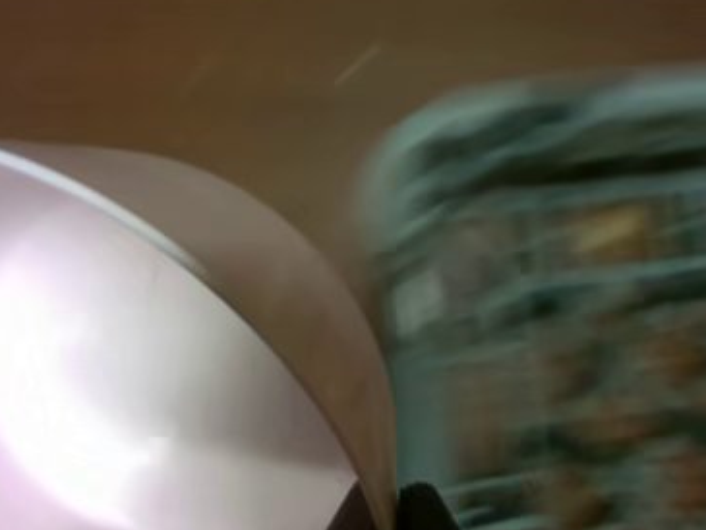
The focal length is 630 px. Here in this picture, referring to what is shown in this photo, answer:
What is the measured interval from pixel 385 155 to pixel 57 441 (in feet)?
0.584

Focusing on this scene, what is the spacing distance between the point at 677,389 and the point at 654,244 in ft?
0.198

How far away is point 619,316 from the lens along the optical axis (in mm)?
252

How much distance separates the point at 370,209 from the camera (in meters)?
0.268

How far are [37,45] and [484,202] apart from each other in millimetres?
212

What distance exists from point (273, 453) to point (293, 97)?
0.615 feet

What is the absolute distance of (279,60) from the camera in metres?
0.287

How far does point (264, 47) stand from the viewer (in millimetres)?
288

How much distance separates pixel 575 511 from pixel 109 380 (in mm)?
189

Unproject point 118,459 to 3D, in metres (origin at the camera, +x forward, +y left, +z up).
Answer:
(0.144, 0.053, -0.044)

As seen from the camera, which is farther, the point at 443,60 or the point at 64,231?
the point at 443,60

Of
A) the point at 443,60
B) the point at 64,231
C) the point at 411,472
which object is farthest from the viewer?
the point at 443,60

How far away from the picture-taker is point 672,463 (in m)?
0.242

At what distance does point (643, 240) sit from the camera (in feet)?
0.839

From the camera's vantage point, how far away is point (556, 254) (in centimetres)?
25.7

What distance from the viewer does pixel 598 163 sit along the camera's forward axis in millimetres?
261

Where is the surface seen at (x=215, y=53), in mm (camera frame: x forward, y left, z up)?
(289, 61, 95)

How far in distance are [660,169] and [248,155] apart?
0.178 meters

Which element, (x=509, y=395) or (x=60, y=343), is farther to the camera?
(x=509, y=395)

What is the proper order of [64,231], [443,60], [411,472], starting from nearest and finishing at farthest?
[64,231], [411,472], [443,60]

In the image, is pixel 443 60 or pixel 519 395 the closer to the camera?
pixel 519 395

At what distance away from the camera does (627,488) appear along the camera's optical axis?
0.793 feet

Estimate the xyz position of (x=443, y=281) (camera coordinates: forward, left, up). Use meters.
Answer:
(0.259, -0.038, -0.007)
